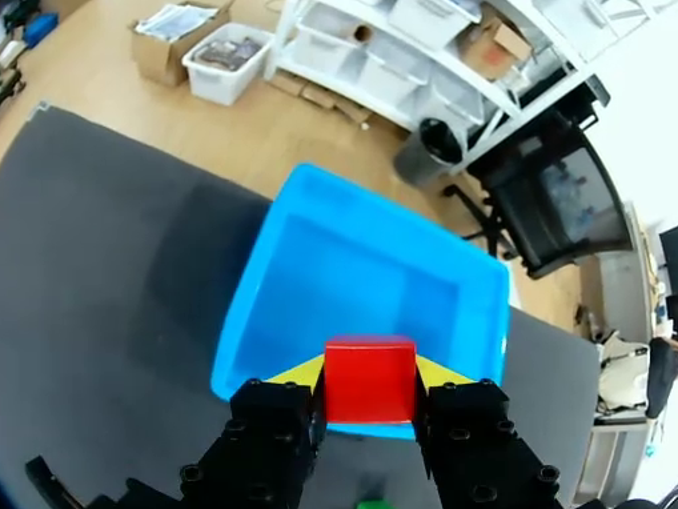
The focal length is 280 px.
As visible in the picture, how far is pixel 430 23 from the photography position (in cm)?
69.7

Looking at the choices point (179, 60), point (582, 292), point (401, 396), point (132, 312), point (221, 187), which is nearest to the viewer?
point (401, 396)

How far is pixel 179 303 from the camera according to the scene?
0.20 meters

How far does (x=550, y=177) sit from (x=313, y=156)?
0.95 meters

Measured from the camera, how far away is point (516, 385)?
0.991 feet

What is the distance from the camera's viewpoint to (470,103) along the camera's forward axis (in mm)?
1128

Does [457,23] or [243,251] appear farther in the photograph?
[457,23]

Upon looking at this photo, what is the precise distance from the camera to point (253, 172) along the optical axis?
1056 millimetres

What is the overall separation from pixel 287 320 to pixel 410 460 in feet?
0.64

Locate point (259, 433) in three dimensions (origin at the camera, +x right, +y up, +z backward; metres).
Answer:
(-0.024, -0.051, -0.067)

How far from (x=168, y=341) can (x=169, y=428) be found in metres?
0.07

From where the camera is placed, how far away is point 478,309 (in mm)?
261

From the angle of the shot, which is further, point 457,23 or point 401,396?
point 457,23

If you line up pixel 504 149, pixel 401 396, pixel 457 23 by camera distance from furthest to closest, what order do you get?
1. pixel 504 149
2. pixel 457 23
3. pixel 401 396

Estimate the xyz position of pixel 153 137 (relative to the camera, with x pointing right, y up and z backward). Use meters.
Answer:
(-0.814, 0.489, -0.944)

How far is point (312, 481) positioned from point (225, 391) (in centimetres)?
14.0

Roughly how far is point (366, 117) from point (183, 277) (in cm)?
128.2

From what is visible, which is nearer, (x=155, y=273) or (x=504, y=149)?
(x=155, y=273)

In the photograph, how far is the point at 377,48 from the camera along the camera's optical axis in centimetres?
98.5

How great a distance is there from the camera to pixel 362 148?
1.28 metres

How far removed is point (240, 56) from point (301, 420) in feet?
4.66

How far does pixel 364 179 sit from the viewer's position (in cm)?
123.1

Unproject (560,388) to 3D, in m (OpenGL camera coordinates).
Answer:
(0.378, -0.241, -0.336)
